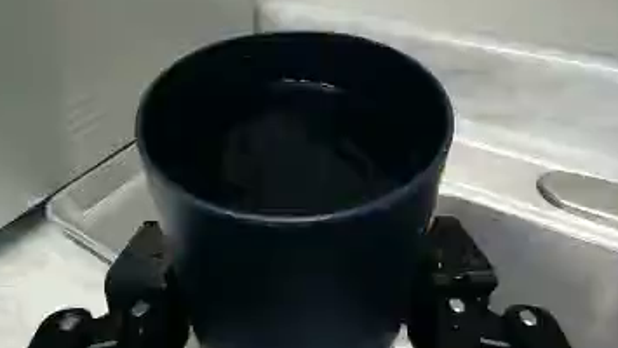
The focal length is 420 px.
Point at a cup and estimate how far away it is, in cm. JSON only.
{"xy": [296, 145], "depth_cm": 16.4}
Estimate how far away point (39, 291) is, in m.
0.302
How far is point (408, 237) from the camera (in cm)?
9.5
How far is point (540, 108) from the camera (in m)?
0.429
